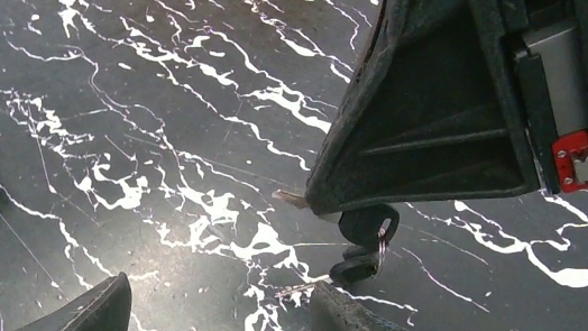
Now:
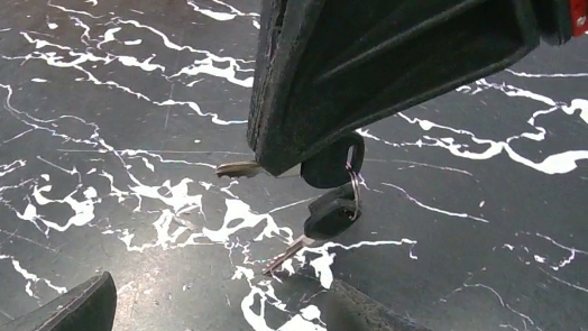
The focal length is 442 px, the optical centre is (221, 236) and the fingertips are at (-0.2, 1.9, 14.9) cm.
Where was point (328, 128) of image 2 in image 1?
[365, 193]
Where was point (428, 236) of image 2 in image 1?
[429, 308]
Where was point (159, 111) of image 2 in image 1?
[223, 125]
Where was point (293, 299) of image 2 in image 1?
[292, 328]
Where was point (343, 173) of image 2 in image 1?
[374, 237]
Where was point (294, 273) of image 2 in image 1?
[300, 306]
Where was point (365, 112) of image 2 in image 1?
[398, 191]
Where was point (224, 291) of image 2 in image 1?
[234, 303]
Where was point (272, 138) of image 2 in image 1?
[318, 183]
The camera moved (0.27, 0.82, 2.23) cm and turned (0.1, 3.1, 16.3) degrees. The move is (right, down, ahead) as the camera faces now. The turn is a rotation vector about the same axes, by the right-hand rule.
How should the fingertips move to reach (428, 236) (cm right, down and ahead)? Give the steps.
Match in image 1: (429, 308)
Lens distortion: small, but the shift is too small to rely on once the turn is undone
Depth ≈ 21.4 cm
Right of the camera = (x − centre x) × depth / focal length = (428 − 221) × 21.4 / 442 = 10.0 cm
Down from the camera = (y − centre y) × depth / focal length = (236 − 236) × 21.4 / 442 = 0.0 cm
Offset = (right, down, depth) − fingertips = (10.0, 0.0, 21.4) − (-0.2, 1.9, 14.9) = (10.2, -1.9, 6.5) cm
Between the fingers? no
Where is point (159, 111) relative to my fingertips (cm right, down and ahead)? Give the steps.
Match in image 1: (223, 125)
Lens distortion: small
With the camera's turn undone = (223, 125) rotated by (-0.1, -3.1, -16.3) degrees = (168, 133)
Parallax in y = 133 − 111 = 22 px
Pixels from centre = 133 − 236 = -103 px
Depth = (focal length × move down − pixels from centre × move ahead) / parallax = (442 × 0.82 − (-103) × 2.23) / 22 = (362.44 − (-229.69)) / 22 = 592.13 / 22 = 26.9 cm
Right of the camera = (x − centre x) × depth / focal length = (159 − 221) × 26.9 / 442 = -3.8 cm
Down from the camera = (y − centre y) × depth / focal length = (111 − 236) × 26.9 / 442 = -7.6 cm
Offset = (right, down, depth) − fingertips = (-3.8, -7.6, 26.9) − (-0.2, 1.9, 14.9) = (-3.6, -9.5, 12.0) cm
Between the fingers? no
